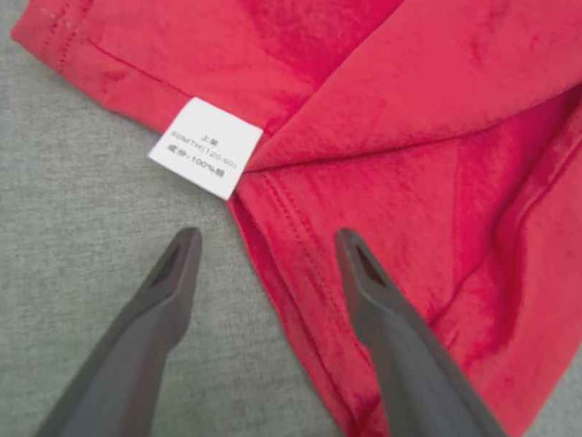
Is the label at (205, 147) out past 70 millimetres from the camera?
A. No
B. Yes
B. Yes
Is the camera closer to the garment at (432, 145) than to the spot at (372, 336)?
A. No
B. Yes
A. No
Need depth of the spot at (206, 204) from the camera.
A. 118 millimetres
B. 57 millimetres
A. 118 millimetres
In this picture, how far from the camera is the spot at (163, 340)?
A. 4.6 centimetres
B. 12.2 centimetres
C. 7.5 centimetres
C. 7.5 centimetres
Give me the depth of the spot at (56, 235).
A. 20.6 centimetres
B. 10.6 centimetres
B. 10.6 centimetres
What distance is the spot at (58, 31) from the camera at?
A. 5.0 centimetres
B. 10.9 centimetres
B. 10.9 centimetres
